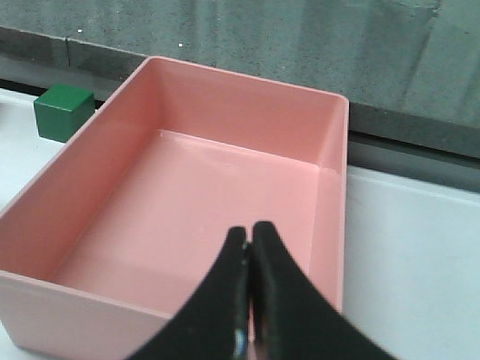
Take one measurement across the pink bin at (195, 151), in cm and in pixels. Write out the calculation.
Actual span ≈ 25.2 cm
Edges: (6, 207), (344, 216)
Span in pixels = √((344 - 6)² + (216 - 207)²) = 338 px
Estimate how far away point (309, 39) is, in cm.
66.5
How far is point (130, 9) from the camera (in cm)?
66.0
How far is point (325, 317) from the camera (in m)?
0.072
